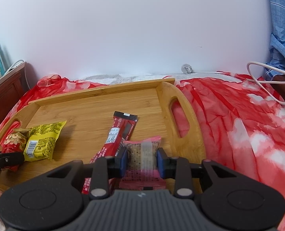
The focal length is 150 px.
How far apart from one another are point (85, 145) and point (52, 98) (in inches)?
7.52

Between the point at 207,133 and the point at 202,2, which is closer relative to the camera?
the point at 207,133

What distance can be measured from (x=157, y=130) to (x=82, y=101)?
184 mm

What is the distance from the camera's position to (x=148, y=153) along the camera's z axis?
0.434 ft

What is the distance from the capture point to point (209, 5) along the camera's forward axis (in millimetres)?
310

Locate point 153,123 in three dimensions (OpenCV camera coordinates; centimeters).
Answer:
(1.7, 1.2, 22.4)

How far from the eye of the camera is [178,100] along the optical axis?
0.729 ft

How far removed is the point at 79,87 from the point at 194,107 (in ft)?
0.917

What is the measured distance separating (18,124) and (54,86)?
254 mm

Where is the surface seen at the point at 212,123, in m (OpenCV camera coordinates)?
(0.111, 0.013, 0.216)

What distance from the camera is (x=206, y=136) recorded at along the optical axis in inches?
7.74

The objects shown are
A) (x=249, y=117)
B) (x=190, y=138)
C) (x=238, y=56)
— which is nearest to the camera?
(x=190, y=138)

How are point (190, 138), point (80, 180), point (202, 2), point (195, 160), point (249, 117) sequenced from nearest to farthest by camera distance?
point (80, 180) → point (195, 160) → point (190, 138) → point (249, 117) → point (202, 2)

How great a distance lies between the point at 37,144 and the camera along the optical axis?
18.3 centimetres

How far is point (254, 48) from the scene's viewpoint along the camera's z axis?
355 mm

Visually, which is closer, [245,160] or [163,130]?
[245,160]

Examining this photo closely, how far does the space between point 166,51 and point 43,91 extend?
0.451 metres

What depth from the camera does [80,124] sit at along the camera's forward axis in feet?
0.793

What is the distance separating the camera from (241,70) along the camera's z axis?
414 millimetres

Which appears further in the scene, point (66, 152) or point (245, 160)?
point (66, 152)

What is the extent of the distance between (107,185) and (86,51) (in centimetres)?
49.7

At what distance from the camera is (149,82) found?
0.304m

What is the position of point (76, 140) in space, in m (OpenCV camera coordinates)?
(-0.102, 0.038, 0.213)
